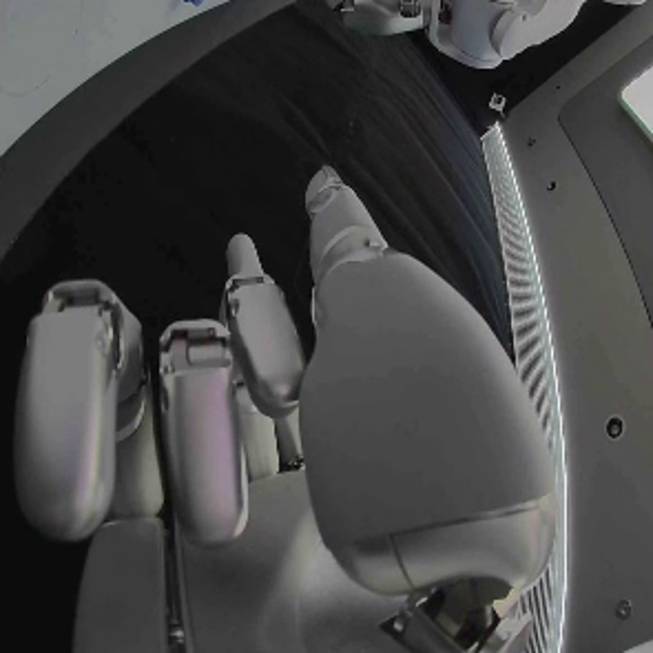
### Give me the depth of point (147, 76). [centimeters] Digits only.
22

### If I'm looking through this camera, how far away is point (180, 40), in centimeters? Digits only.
23

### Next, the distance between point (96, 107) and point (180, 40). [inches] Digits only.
5

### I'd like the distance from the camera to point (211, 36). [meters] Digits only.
0.29

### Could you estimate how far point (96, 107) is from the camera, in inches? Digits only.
7

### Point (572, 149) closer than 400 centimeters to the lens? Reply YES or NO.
YES

